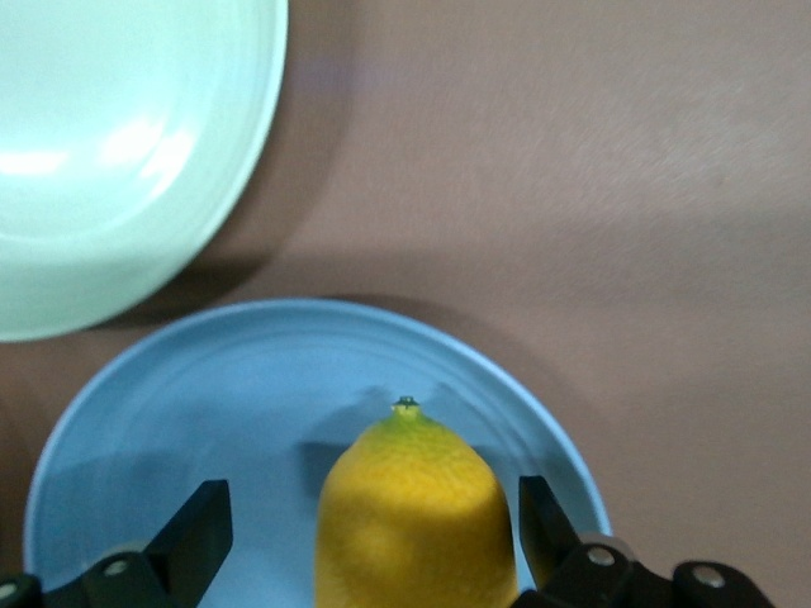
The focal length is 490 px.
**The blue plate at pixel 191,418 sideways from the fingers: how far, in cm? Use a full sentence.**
Seen from the wrist camera, the blue plate at pixel 191,418 is offset from the fingertips by 6.6cm left.

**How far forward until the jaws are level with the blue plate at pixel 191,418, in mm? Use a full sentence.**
The axial distance from the jaws to the blue plate at pixel 191,418 is 11mm.

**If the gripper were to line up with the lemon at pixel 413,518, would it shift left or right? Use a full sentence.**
In the photo, the lemon at pixel 413,518 is found to the right of the gripper.

